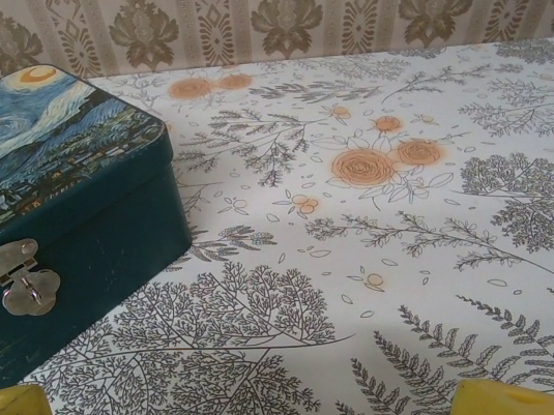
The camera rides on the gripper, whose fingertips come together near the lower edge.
Query: If the hand keeps moving straight where it points, how far until the fingertips are level with the small silver hasp? Round it. Spell it out.
Result: Seven centimetres
Query: Gripper needs to face the box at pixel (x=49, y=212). What's the shift across and up/down? Round it. Spell it out.
Result: Left eight centimetres, up two centimetres
Query: distance camera the box
Round it. Spell it out.
Result: Fifteen centimetres
Query: The gripper must shift which way to line up with the small silver hasp, left or right?
Result: Left
